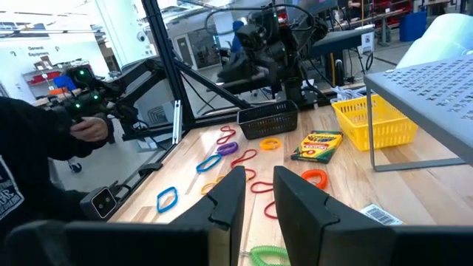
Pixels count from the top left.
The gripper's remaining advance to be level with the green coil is 12.8 centimetres.
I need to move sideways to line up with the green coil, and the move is 2.7 centimetres right.
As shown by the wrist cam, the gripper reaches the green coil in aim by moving down.
